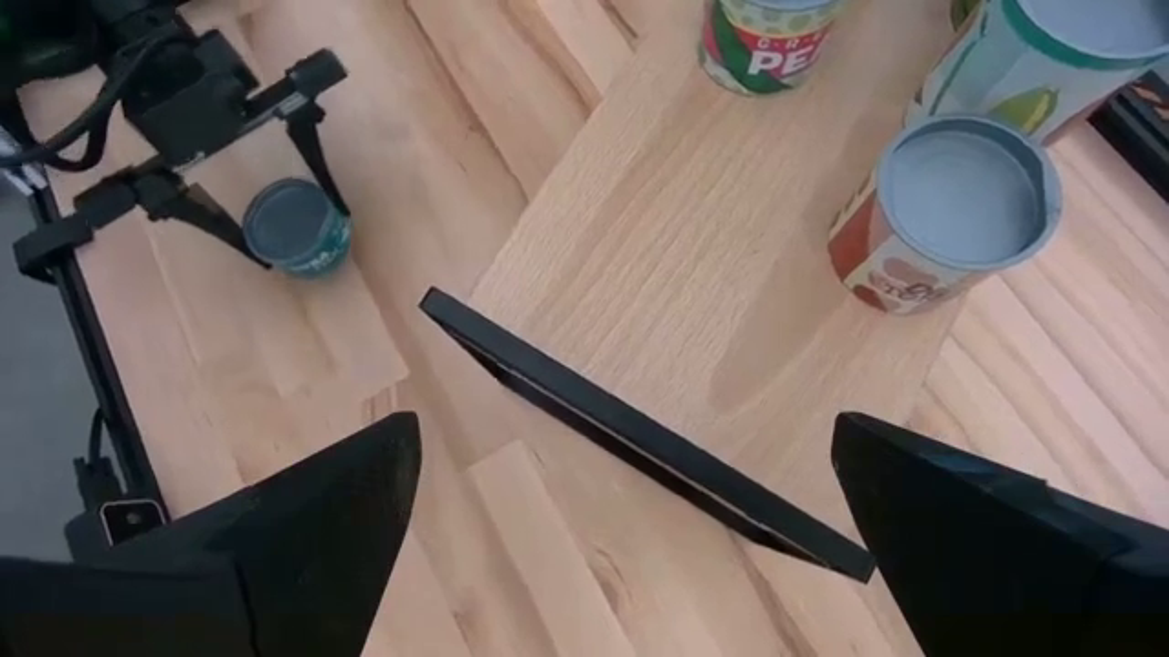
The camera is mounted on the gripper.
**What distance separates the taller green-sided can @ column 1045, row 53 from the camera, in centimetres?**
20 cm.

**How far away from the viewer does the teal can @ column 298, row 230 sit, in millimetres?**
423 mm.

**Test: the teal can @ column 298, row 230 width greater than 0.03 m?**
Yes.

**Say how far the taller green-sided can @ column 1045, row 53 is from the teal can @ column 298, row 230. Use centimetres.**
43 cm.

